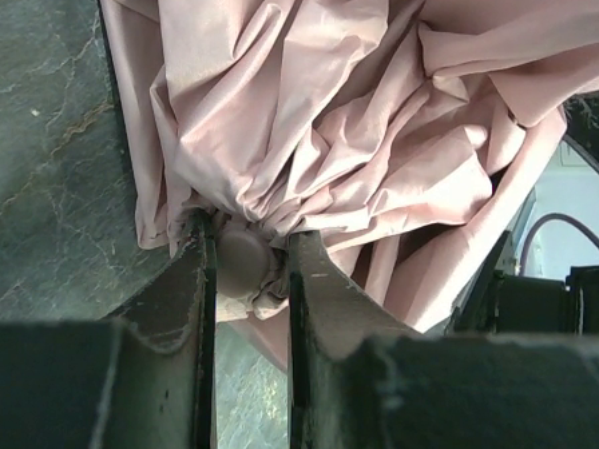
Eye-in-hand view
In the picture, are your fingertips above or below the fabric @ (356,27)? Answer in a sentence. In the picture, the fingertips are below the fabric @ (356,27).
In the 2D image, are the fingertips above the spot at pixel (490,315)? Yes.
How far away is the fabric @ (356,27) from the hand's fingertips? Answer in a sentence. Distance from the claw tips to the fabric is estimated at 62 mm.
